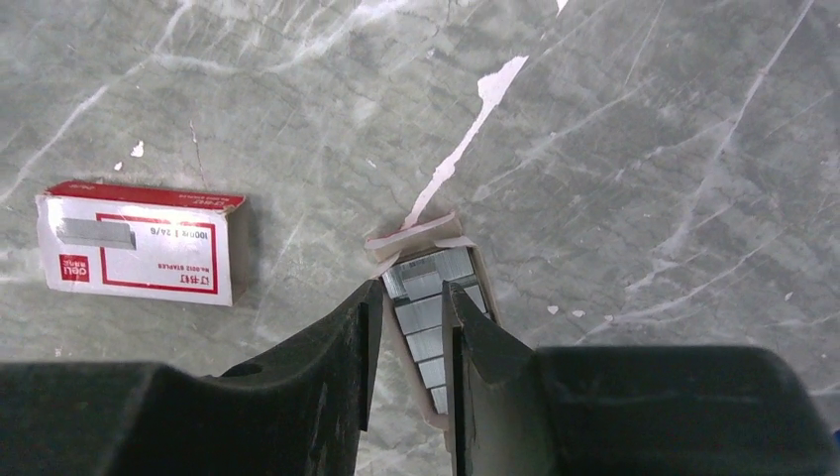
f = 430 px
What's the camera's distance to the staples (mm)? Just the number. -> 172
Ignore everything else; how wide is the red-and-white box (mm)? Just the number. -> 40
how long is the red-and-white box
Answer in mm. Just the number. -> 69
How far is the open cardboard tray @ column 416, row 236 away from the staples @ column 429, row 315 (mm)? Just the number. -> 33
